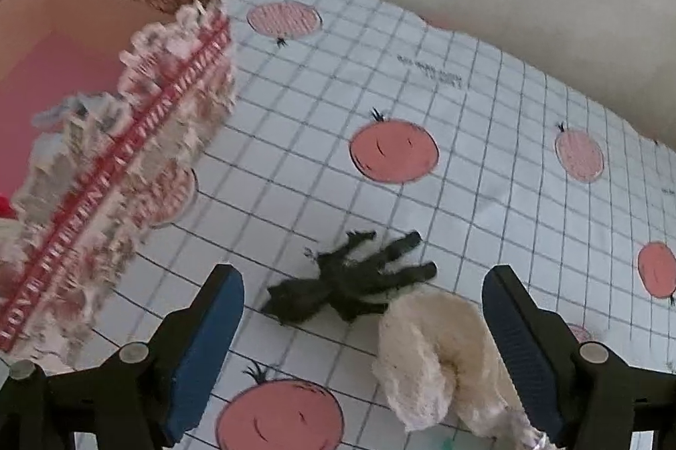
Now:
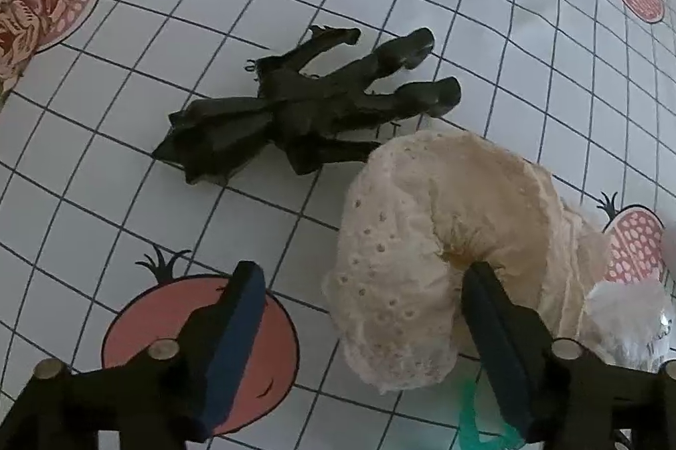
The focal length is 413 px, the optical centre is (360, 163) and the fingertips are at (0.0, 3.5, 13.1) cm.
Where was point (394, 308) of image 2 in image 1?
[413, 375]
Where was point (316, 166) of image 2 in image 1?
[352, 316]
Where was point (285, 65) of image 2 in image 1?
[333, 258]
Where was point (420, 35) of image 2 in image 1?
[412, 237]
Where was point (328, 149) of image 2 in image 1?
[360, 307]
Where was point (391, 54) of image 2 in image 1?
[395, 249]
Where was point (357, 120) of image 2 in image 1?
[376, 289]
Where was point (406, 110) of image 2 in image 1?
[404, 283]
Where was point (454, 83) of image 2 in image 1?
[432, 266]
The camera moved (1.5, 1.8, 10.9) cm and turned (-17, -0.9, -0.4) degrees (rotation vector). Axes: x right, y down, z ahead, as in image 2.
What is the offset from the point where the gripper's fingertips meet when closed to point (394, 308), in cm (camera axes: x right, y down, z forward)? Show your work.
Match in image 1: (413, 375)
Lens distortion: too large to triangulate
Estimated depth ~ 10.8 cm
Right of the camera ~ 0.9 cm
Down from the camera ~ 4.0 cm
From the fingertips = (right, down, depth) - fingertips = (0.9, 4.0, 10.8) - (0.0, 3.5, 13.1) = (0.9, 0.5, -2.3) cm
Would closing now pinch that exact spot? yes
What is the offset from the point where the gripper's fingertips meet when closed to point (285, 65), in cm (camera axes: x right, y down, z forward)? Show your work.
Match in image 1: (333, 258)
Lens distortion: too large to triangulate
Estimated depth ~ 14.1 cm
Right of the camera = (x - centre x) * depth / focal length = (285 - 360) * 14.1 / 413 = -2.6 cm
Down from the camera = (y - centre y) * depth / focal length = (65 - 163) * 14.1 / 413 = -3.3 cm
From the fingertips = (right, down, depth) - fingertips = (-2.6, -3.3, 14.1) - (0.0, 3.5, 13.1) = (-2.6, -6.8, 1.0) cm
Would closing now pinch that exact spot? no
